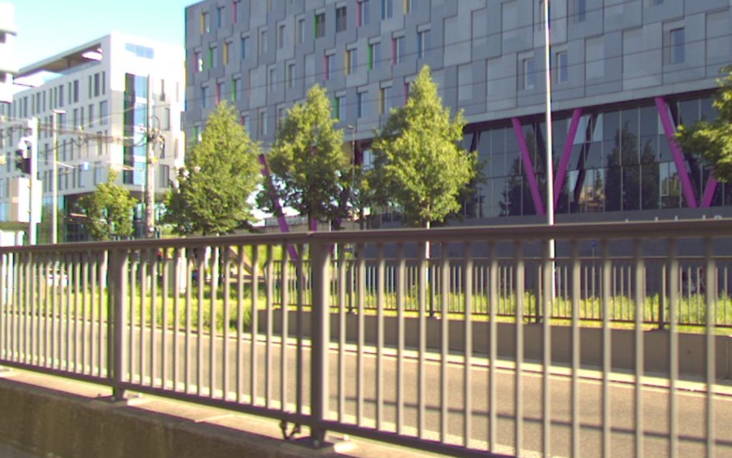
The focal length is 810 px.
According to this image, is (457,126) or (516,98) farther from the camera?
(516,98)

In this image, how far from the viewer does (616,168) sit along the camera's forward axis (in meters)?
51.9

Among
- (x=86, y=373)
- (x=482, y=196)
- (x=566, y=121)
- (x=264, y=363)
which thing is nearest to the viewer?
(x=86, y=373)

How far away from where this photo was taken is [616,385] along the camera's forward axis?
32.4 feet

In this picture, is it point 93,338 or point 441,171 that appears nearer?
point 93,338

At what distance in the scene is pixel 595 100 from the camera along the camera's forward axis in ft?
169

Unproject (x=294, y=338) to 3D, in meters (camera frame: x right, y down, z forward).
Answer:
(-1.34, 2.06, 15.76)

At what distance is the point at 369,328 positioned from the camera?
14.7 metres

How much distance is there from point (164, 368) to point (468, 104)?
4903 cm

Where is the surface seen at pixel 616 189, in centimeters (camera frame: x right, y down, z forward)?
(1643, -252, 5186)

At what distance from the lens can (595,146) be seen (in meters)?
52.9

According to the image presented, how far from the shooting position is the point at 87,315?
5.52 meters

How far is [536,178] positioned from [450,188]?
31.9m

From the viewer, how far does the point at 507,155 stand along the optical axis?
5870 cm

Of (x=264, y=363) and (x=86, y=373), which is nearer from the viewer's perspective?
(x=86, y=373)

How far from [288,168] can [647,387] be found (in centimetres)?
4506

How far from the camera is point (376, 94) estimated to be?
6597 centimetres

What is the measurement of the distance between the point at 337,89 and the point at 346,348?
5671 cm

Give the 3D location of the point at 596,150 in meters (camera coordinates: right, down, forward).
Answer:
(15.40, -5.03, 53.01)

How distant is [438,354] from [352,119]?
55880mm

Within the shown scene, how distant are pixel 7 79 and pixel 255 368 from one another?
40.2 feet

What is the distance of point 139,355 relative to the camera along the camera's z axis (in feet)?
45.4

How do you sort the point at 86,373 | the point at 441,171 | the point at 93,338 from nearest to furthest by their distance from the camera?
the point at 93,338, the point at 86,373, the point at 441,171
